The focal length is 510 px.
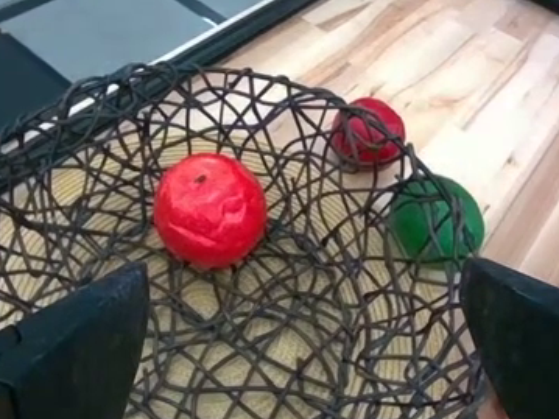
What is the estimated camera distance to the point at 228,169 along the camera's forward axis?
0.35m

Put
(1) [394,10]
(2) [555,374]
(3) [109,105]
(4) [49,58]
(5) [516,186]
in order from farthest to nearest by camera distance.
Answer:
(4) [49,58], (1) [394,10], (5) [516,186], (3) [109,105], (2) [555,374]

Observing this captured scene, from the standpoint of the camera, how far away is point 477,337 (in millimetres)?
101

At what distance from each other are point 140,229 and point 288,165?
0.13 metres

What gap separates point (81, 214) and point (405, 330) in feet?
0.81

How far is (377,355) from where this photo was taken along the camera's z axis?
34.6 centimetres

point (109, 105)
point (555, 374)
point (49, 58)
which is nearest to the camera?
point (555, 374)

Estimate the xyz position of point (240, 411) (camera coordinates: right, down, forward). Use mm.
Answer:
(-26, 130, 328)

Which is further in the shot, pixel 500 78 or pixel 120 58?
pixel 120 58

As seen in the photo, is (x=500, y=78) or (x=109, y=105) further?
(x=500, y=78)

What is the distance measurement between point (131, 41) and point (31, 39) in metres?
0.34

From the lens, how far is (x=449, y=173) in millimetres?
492

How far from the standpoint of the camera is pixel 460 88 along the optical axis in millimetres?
573

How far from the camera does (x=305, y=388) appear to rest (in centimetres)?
34.5

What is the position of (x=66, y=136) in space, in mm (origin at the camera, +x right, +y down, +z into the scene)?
(-146, -50, 336)

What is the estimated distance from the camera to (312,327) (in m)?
0.37

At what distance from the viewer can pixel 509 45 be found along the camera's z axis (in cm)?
63.6

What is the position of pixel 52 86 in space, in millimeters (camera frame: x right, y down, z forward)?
(-741, -401, 1597)

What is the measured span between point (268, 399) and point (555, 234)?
30.8 centimetres

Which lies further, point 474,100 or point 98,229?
point 474,100

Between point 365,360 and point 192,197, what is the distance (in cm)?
16.1

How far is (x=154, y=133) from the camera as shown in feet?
1.26

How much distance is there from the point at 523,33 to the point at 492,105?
0.17 meters
